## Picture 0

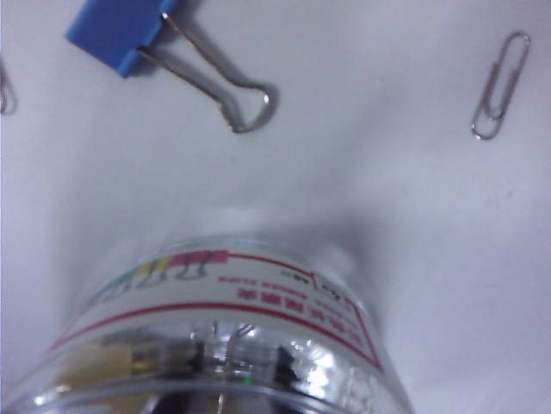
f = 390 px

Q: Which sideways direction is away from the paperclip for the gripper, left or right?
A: left
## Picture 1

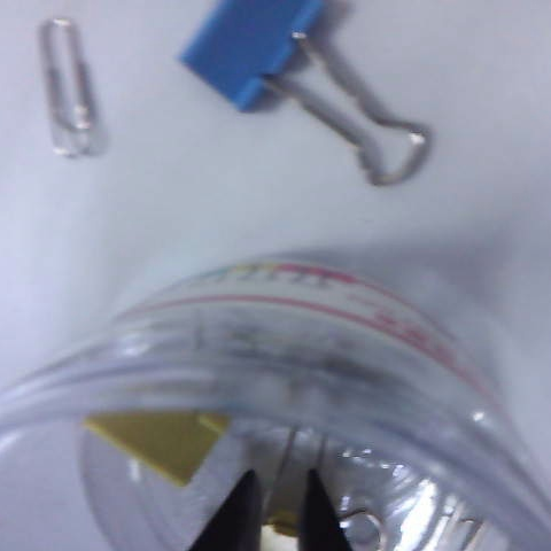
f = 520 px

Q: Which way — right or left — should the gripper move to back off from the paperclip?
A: right
